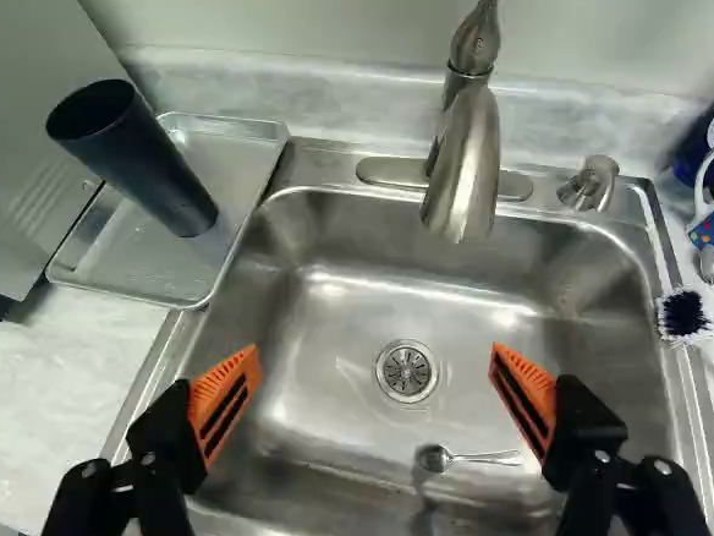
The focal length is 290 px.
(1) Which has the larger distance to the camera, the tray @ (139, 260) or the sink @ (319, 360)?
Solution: The sink is further.
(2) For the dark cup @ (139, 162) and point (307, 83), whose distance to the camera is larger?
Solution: My answer is point (307, 83).
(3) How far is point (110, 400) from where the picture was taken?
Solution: 32.6 centimeters or so.
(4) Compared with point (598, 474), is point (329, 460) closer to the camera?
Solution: no
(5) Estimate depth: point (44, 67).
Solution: Depth: 35.4 centimeters.
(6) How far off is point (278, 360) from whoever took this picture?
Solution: Its depth is about 52.7 centimeters.
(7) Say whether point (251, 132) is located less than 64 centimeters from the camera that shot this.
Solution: yes
